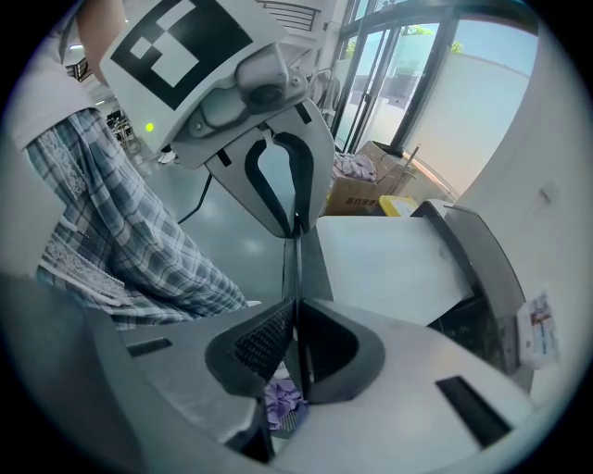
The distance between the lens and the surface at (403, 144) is 1.21 meters.
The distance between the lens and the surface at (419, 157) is 1.08 meters.
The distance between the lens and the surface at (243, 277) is 1.03 meters.
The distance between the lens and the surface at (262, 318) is 0.07 meters.
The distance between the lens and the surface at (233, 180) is 0.10 meters.
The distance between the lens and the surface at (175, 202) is 1.25 meters.
